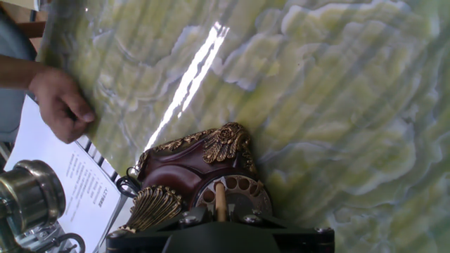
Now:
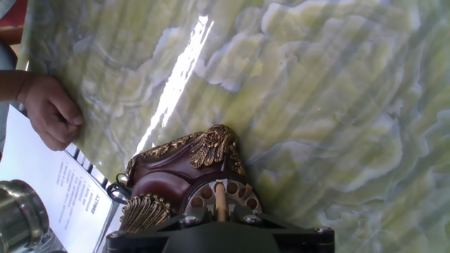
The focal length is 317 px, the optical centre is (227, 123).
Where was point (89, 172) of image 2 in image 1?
[99, 165]
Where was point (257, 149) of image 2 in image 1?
[270, 148]
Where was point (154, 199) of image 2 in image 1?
[166, 191]
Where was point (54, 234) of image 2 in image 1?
[60, 225]
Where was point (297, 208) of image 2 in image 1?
[306, 209]
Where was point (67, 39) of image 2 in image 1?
[87, 32]
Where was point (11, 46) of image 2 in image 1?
[31, 39]
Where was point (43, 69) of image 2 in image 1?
[61, 62]
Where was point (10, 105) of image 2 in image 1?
[26, 95]
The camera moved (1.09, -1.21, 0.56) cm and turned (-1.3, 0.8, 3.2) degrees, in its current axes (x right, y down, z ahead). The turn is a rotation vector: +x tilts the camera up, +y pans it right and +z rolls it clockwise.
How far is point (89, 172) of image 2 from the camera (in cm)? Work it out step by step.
In image 1: (99, 165)
Lens distortion: small
Corrected for the turn = (99, 165) rotated by (1.3, -0.8, -3.2) degrees = (97, 165)
Parallax in x = 97 − 89 = 8 px, too small to triangulate
Depth by eye ≈ 56.6 cm
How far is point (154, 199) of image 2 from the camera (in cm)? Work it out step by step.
In image 1: (166, 191)
Lens distortion: small
Corrected for the turn = (166, 191) rotated by (1.3, -0.8, -3.2) degrees = (165, 187)
Parallax in y = 187 − 199 = -12 px
Pixels from centre = 187 − 123 = 64 px
Depth = (focal length × move down − pixels from centre × move ahead) ÷ parallax = (317 × (-1.21) − 64 × 0.56) ÷ (-12) = (-383.57 − 35.84) ÷ (-12) = -419.41 ÷ (-12) = 35.0 cm
